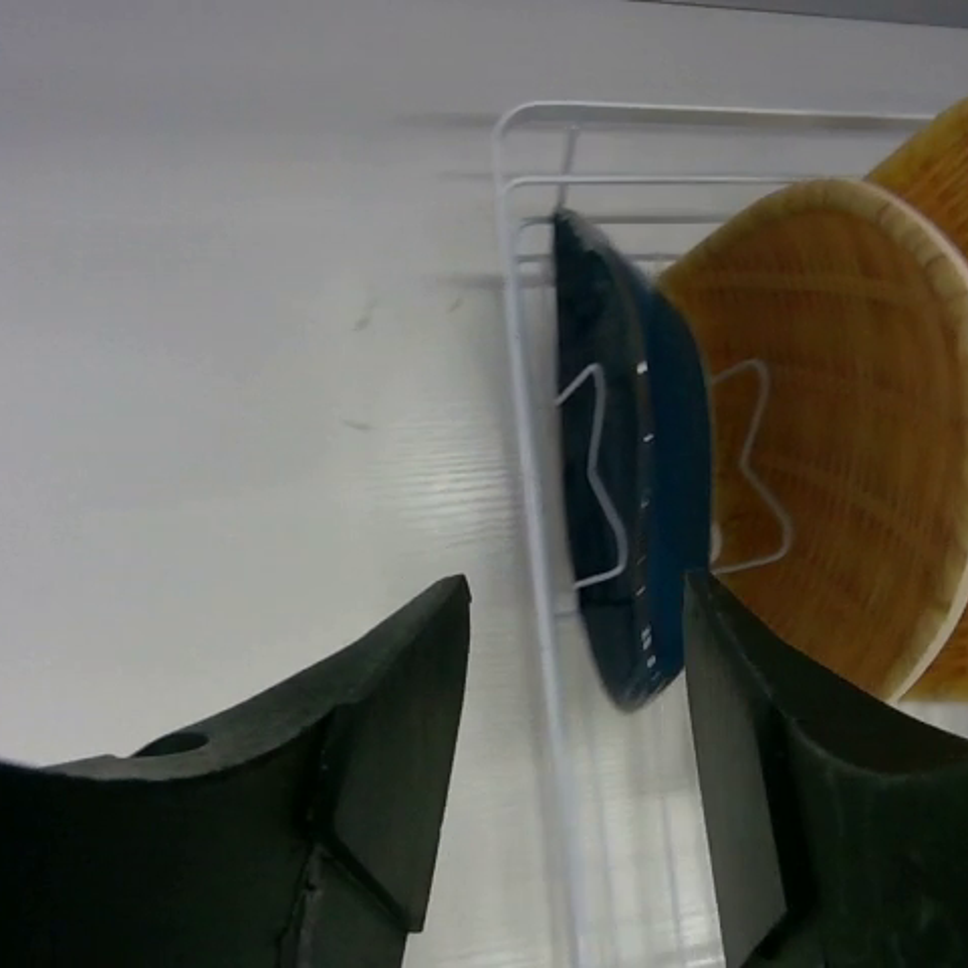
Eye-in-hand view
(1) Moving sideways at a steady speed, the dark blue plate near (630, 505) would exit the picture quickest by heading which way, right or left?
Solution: right
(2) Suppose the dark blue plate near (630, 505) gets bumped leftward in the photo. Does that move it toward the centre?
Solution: yes
